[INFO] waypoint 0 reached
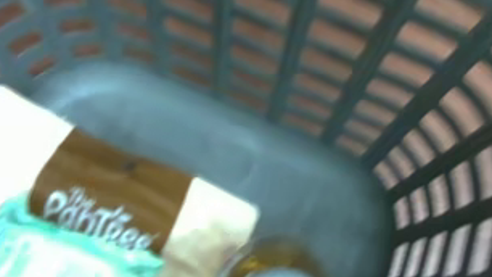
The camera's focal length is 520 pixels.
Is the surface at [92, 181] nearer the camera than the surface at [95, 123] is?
yes

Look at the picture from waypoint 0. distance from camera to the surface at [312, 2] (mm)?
212

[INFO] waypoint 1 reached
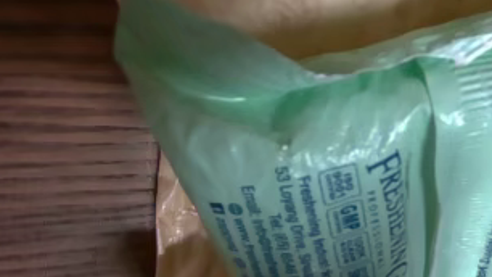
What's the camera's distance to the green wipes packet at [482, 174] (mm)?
69

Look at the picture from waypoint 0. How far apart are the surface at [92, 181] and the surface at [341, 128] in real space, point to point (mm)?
134

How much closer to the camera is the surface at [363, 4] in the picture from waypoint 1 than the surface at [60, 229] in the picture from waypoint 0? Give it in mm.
185

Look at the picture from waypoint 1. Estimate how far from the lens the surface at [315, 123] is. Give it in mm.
65

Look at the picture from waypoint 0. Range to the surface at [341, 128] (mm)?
293

